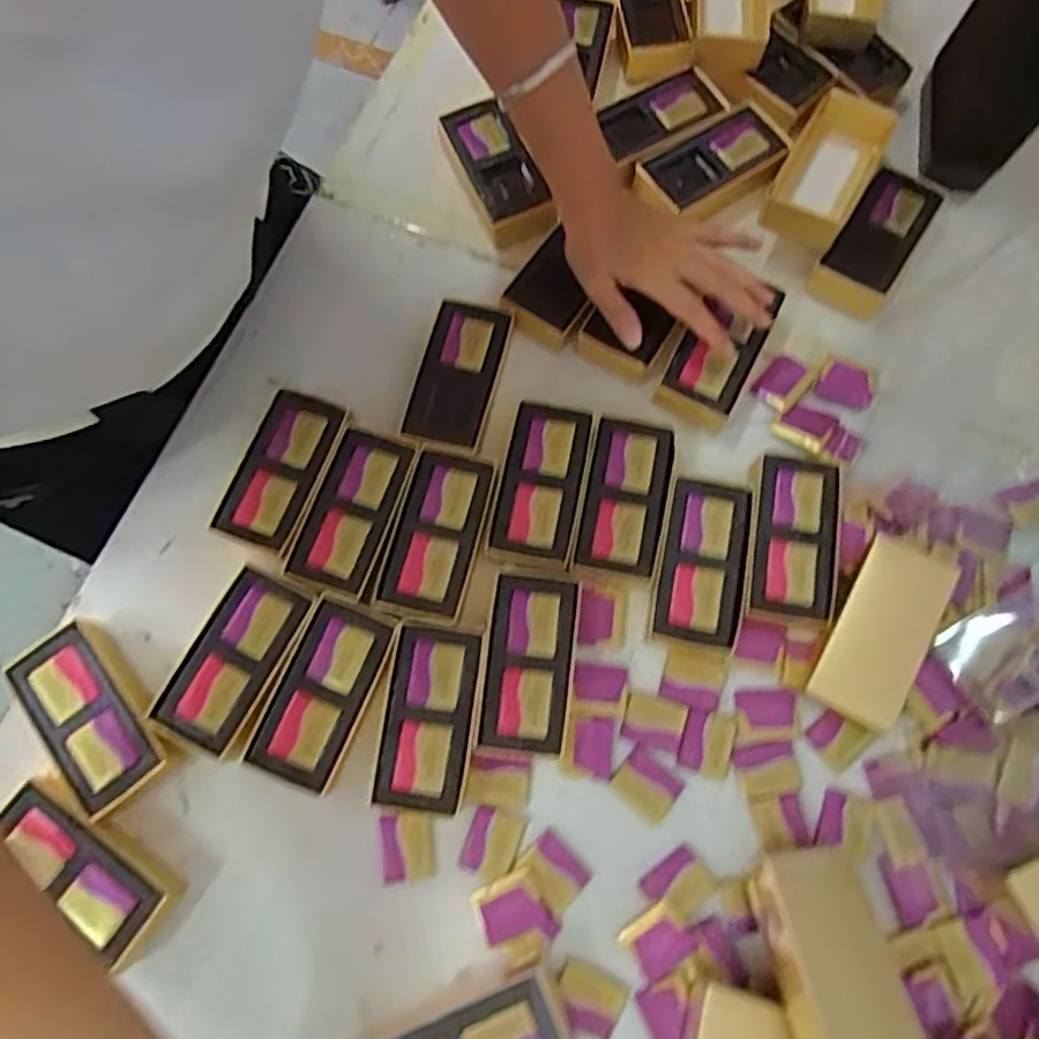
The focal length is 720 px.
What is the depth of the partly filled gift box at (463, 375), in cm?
52.9
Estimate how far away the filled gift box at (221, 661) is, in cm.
47.2
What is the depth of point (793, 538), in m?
0.481
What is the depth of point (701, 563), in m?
0.475
